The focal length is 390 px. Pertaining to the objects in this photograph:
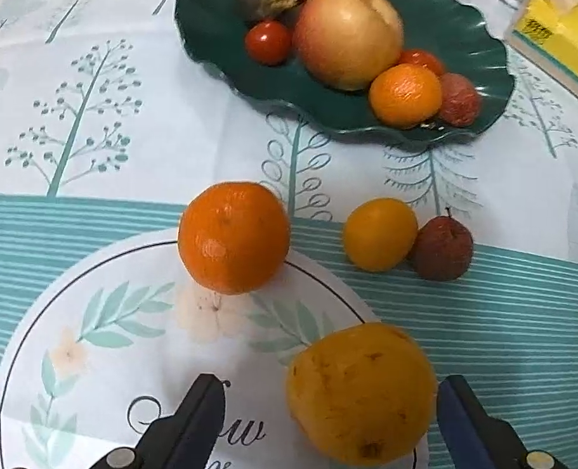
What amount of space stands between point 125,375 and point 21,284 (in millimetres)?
72

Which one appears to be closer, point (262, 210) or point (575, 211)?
point (262, 210)

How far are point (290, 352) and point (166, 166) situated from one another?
112 millimetres

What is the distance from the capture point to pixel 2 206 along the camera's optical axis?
173mm

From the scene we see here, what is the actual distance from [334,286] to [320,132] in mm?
90

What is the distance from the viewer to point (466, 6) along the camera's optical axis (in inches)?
10.75

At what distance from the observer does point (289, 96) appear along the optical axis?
21.0 centimetres

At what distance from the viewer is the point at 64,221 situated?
17.4cm

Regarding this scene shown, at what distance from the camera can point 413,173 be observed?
0.212 meters

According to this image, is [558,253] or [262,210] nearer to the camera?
[262,210]

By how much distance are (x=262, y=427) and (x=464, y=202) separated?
0.533 feet

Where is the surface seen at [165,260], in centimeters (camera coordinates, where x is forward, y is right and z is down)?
(17.3, -5.7, 1.1)

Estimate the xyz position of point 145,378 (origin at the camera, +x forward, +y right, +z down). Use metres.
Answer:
(0.149, -0.062, 0.059)

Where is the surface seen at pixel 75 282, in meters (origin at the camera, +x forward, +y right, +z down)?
(0.162, -0.100, 0.019)

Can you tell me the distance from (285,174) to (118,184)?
0.284 ft

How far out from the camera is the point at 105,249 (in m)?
0.171

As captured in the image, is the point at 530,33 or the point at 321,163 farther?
the point at 530,33

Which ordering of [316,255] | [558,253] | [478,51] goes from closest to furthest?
[316,255], [558,253], [478,51]

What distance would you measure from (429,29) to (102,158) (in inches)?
10.37

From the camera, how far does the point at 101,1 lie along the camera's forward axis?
25.6 cm

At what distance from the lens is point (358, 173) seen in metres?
0.207

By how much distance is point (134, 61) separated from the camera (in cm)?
22.5

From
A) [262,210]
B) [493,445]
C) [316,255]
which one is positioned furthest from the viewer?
[316,255]
